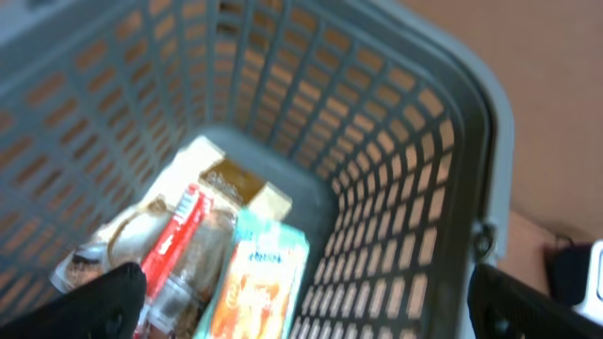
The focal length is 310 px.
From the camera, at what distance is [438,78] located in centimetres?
26.3

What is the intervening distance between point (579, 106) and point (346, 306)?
41.2 cm

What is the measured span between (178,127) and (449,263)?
0.316 meters

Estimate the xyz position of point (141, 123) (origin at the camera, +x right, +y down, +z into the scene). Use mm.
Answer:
(-153, -45, 290)

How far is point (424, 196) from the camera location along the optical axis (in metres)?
0.258

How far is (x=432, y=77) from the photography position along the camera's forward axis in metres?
0.265

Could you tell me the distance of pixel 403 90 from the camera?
0.286m

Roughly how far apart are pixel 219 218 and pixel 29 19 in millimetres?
248

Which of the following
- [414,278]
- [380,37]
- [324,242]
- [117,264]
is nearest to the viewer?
[414,278]

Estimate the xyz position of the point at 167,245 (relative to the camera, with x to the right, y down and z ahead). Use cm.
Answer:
(-14.2, 7.8, 31.8)

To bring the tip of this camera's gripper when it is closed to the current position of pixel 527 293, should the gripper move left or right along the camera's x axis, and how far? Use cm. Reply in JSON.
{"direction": "right", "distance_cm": 5.4}

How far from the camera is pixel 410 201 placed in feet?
0.894

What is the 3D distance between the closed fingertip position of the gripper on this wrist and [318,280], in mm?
282

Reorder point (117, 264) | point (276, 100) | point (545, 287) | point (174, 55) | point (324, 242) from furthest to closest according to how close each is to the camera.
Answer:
point (545, 287), point (324, 242), point (276, 100), point (117, 264), point (174, 55)

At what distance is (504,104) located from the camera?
23.6 centimetres

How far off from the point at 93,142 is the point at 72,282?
0.463 feet

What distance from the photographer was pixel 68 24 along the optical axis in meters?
0.172

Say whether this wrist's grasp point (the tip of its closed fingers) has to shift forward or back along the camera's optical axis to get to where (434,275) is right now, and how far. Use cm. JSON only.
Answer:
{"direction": "forward", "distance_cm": 10.0}

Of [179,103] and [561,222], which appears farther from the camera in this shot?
[561,222]

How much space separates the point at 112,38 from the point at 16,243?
0.163 metres

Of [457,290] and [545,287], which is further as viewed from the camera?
[545,287]

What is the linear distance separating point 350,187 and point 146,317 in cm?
26.6

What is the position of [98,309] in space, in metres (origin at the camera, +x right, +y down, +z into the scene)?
(-0.050, 0.034, 0.074)

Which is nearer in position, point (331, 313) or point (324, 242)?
point (331, 313)

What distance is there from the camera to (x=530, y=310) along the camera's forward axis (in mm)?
67

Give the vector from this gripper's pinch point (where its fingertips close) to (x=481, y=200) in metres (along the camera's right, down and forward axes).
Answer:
(0.116, -0.015, 0.099)

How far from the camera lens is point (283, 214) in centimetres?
40.6
